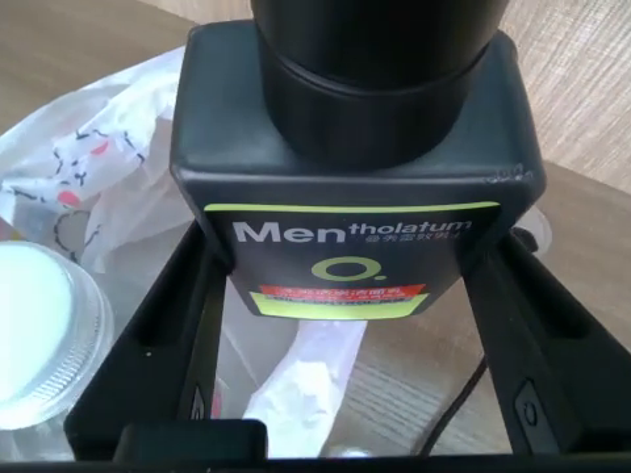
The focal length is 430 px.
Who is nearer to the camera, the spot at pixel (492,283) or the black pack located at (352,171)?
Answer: The black pack located at (352,171)
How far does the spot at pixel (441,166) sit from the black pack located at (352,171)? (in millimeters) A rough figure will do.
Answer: 15 millimetres
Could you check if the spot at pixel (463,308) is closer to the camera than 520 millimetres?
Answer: Yes
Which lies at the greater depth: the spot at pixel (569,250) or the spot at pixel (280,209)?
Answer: The spot at pixel (569,250)
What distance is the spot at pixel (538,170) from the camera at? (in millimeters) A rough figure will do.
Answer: 74 millimetres
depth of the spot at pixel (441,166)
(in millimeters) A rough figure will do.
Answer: 72 millimetres
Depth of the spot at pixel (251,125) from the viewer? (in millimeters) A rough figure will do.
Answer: 74 millimetres
